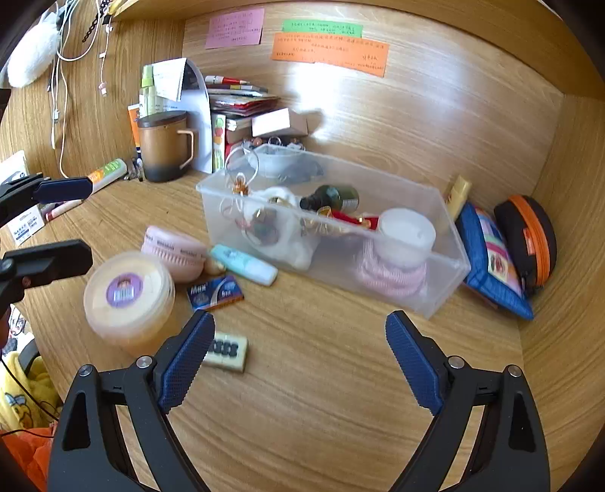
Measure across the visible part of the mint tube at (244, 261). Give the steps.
True size ≈ 2.2 cm
Edges: (238, 274), (248, 254)
Size in the image = √((248 − 238)² + (274 − 254)²) = 22 px
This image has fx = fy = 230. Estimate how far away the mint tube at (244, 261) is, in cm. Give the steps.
Depth = focal length × true size / size in the image = 230 × 2.2 / 22 = 23.0 cm
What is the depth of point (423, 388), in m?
0.07
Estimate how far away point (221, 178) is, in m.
0.23
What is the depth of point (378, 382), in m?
0.16
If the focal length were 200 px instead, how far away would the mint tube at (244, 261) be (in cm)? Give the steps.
Depth = focal length × true size / size in the image = 200 × 2.2 / 22 = 20.0 cm
